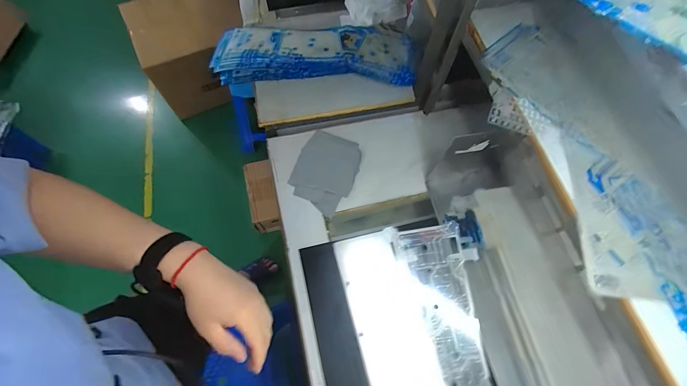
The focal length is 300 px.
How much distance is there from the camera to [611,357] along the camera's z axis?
18.49 inches

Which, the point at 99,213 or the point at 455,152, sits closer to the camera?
the point at 99,213

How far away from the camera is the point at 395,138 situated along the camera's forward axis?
69.0cm

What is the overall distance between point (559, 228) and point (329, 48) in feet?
2.06

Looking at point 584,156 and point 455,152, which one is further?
point 455,152

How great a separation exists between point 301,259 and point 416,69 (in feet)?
1.63

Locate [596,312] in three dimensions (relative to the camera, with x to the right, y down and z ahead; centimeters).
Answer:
(41.3, 19.6, 49.6)

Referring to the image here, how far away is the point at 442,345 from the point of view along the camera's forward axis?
535 millimetres

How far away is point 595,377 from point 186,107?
70.81 inches

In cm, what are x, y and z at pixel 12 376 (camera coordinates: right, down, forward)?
(-23.1, 12.9, 21.2)

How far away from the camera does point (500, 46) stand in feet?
1.58

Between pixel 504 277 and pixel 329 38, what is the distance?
2.168ft

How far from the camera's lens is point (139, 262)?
0.36 metres

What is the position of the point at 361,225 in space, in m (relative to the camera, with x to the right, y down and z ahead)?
(0.037, 0.066, 0.613)

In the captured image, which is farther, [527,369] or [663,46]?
[527,369]

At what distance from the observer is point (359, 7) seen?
0.88m

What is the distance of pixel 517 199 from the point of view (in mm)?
584

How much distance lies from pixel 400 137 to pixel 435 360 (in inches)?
17.75

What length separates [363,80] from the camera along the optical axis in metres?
0.74

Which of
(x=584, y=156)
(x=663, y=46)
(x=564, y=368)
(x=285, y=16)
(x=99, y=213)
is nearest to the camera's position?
(x=663, y=46)

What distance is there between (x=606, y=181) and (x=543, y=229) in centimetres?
19.4

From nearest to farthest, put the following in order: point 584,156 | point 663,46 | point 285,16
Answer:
1. point 663,46
2. point 584,156
3. point 285,16

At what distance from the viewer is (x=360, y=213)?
62.5 cm
